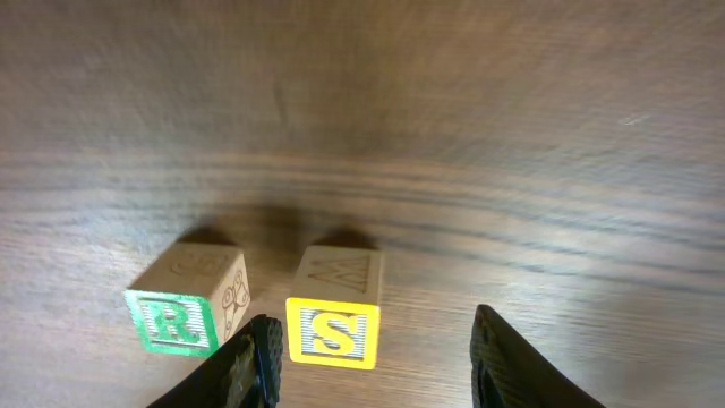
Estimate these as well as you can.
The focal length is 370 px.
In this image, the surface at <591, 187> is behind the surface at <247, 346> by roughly 1.7 in.
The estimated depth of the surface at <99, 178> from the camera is 5.5 in.
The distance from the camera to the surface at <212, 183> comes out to 5.4 in.
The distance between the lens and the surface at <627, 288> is 5.6 in.
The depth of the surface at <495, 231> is 5.3 in.
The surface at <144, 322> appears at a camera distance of 5.1 in.
